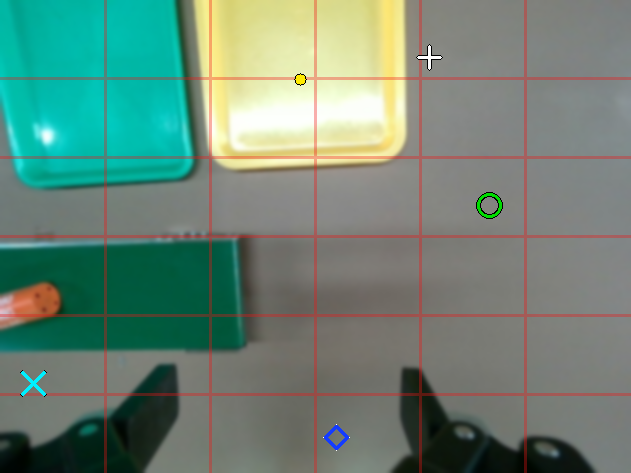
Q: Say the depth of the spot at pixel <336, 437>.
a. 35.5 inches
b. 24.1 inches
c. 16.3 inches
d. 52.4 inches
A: b.
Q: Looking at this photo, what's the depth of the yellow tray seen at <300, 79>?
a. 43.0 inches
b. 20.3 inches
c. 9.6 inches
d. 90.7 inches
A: b.
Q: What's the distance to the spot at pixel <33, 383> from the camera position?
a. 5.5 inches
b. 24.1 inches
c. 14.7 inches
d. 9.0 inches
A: b.
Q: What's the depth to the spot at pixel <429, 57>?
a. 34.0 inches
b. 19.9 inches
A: b.
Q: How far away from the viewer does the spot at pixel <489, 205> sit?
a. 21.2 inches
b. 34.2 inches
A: a.
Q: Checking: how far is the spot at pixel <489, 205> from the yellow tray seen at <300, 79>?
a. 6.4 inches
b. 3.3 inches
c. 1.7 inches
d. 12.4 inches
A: d.
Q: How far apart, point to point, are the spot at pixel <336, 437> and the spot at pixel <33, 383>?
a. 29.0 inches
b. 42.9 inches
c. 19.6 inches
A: c.
